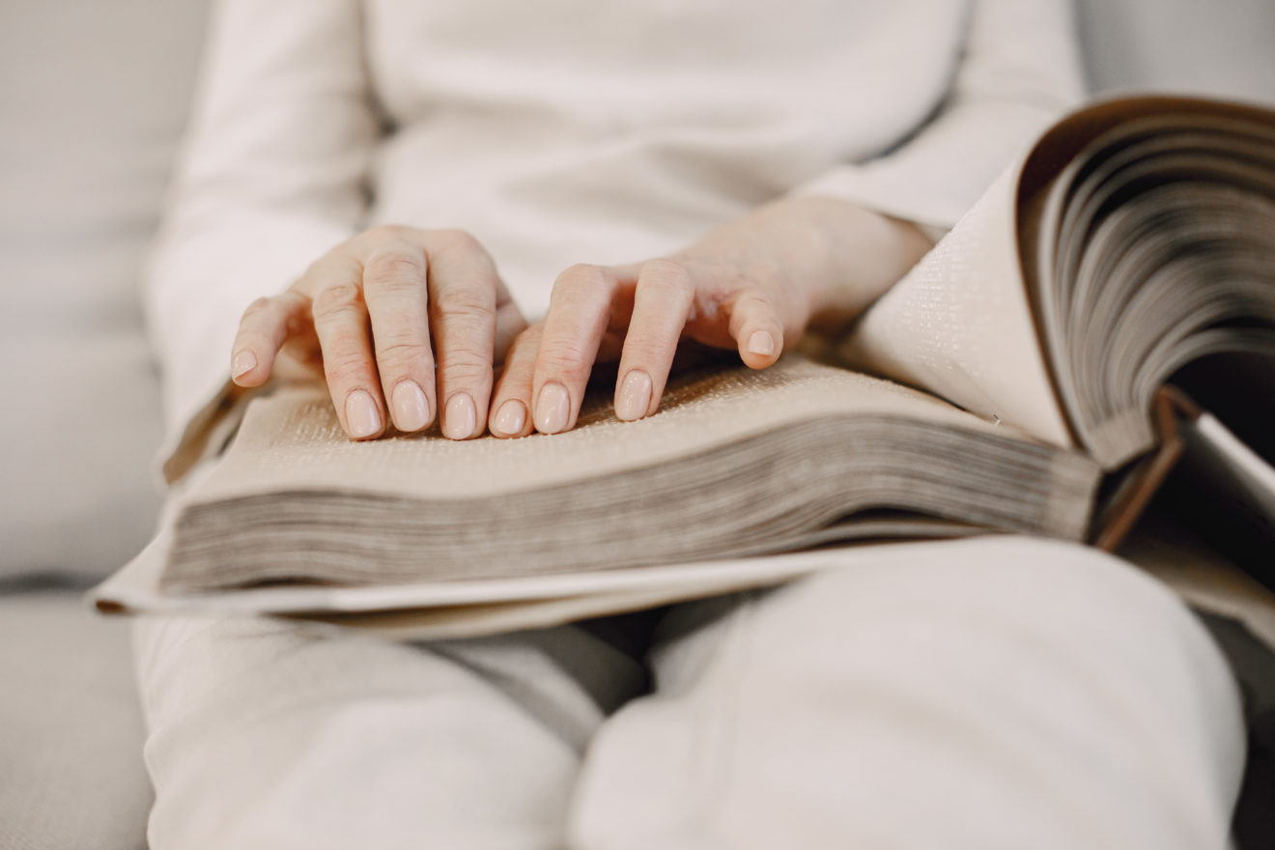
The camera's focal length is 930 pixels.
distance camera the braille page located at [565, 458]
(A) 110.1 centimetres
(B) 27.7 centimetres
(C) 55.2 centimetres
B
What's the depth of the spot at pixel [443, 543] in this frame?
(A) 95.8 centimetres
(B) 12.9 centimetres
(C) 49.2 centimetres
(D) 25.2 centimetres
D
Compare the depth of the spot at pixel [340, 345] and the spot at pixel [966, 691]; which is closer to the camera?
(A) the spot at pixel [340, 345]
(B) the spot at pixel [966, 691]
B
What is the distance between the braille page located at [565, 458] and the spot at pixel [340, 345], measured point to point?
(A) 8.0 centimetres
(B) 12.4 centimetres
B
Depth of the spot at pixel [266, 586] from the viewer?
(A) 14.7 centimetres
(B) 25.3 centimetres
(C) 8.5 centimetres
B
